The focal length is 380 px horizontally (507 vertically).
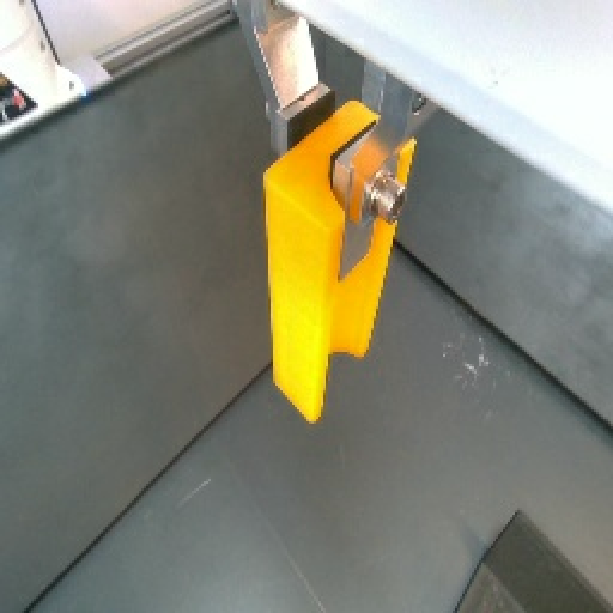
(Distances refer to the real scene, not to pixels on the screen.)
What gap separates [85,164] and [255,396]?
7.75 inches

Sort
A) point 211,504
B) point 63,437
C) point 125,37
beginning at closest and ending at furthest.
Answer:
1. point 63,437
2. point 211,504
3. point 125,37

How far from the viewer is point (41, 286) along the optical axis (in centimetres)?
26.2

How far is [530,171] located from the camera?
13.91 inches

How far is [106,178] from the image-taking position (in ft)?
0.918

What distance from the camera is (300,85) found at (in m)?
0.130

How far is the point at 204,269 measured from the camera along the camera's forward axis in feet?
1.047

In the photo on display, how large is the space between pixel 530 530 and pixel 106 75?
27.78 inches

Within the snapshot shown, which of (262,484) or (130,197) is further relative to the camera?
(262,484)

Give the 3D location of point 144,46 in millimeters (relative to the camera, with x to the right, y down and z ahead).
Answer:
(-295, -376, 709)

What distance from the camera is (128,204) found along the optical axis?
0.288 metres

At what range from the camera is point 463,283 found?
38.0 cm

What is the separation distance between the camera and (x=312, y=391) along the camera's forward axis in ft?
0.573

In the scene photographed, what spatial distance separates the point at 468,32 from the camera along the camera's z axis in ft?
0.217

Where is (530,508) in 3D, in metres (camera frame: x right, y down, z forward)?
(0.185, 0.120, 0.297)

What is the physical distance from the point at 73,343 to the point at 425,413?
0.290m

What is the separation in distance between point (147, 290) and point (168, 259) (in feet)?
0.083

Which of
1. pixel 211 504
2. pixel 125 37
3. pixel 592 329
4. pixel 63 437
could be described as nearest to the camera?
pixel 63 437

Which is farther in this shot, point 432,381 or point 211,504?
point 432,381

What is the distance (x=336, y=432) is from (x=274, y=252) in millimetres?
217

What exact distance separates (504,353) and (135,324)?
1.102 feet

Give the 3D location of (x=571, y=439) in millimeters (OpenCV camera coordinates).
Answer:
(236, 85, 322)

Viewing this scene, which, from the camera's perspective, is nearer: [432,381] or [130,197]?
[130,197]
